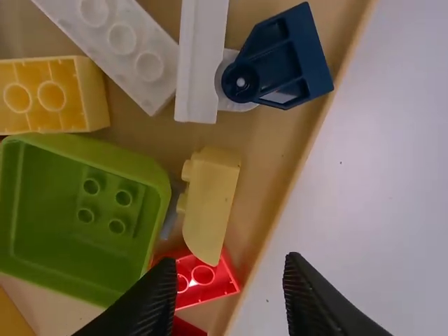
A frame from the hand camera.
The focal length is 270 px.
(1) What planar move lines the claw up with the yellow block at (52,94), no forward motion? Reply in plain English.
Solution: 7.9 cm left and 5.0 cm up in the gripper's own frame.
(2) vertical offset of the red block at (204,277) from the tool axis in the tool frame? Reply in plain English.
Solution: The up/down move of the end effector in its own frame that lines it up with the red block at (204,277) is 4.9 cm down.
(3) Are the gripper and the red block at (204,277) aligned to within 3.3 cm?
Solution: no
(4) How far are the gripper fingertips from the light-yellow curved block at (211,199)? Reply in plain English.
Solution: About 3.2 cm from the light-yellow curved block at (211,199).
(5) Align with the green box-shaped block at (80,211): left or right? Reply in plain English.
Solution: Left, no doubt.
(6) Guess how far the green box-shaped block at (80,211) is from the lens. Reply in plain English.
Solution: Its depth is about 13.5 cm.
